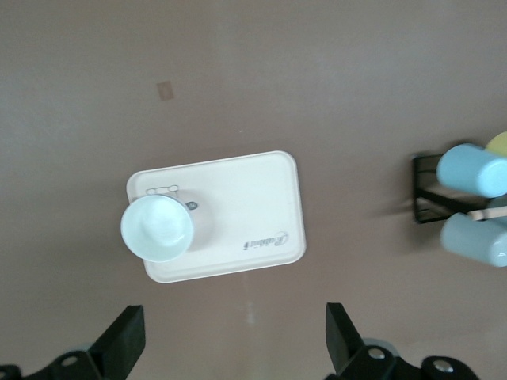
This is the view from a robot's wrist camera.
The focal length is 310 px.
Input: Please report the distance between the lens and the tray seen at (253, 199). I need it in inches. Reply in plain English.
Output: The range from the camera to the tray seen at (253, 199) is 22.5 in.
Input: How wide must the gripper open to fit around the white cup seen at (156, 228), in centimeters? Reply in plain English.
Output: For the white cup seen at (156, 228), the width is 12.0 cm.
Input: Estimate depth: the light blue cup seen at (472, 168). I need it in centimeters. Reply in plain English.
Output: The depth of the light blue cup seen at (472, 168) is 44.8 cm.
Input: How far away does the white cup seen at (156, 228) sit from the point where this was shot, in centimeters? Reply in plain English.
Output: In camera coordinates, the white cup seen at (156, 228) has a depth of 55.6 cm.
